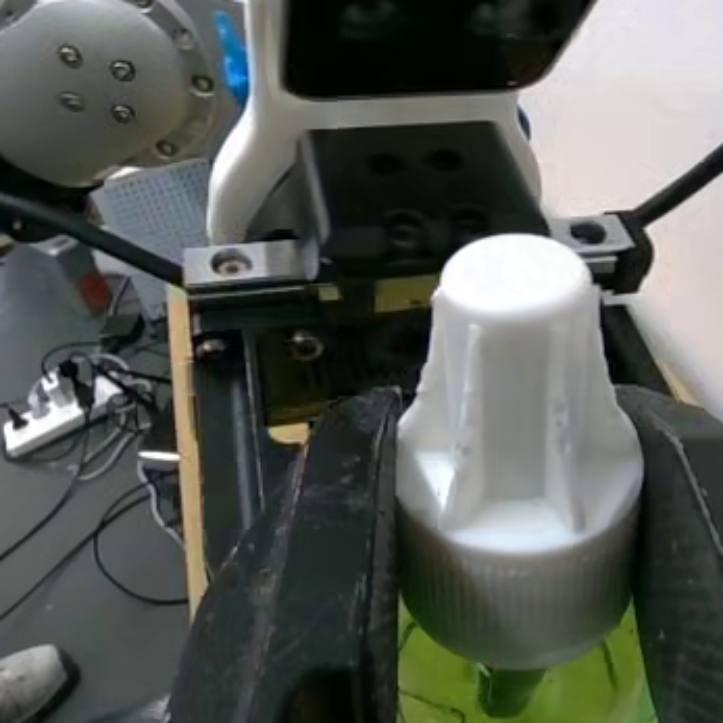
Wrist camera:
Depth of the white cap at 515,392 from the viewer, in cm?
7.5 centimeters
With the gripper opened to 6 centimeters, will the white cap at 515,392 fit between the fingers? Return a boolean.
True
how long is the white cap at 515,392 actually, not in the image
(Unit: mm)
45 millimeters
